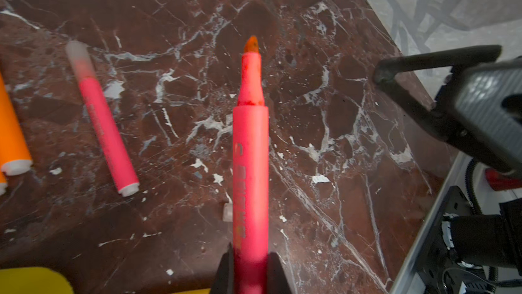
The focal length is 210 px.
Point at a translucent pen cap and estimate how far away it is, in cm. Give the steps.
Location: (78, 55)
Opposite edges: (73, 40), (86, 77)
Size in pixels = sqrt((86 - 73)**2 + (77 - 40)**2) = 39 px
True size ~ 3.4 cm
Depth = focal length * true size / size in pixels = 210 * 3.4 / 39 = 18.3 cm
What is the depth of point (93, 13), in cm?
21.4
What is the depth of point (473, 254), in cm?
29.5
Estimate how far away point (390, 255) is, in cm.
28.0
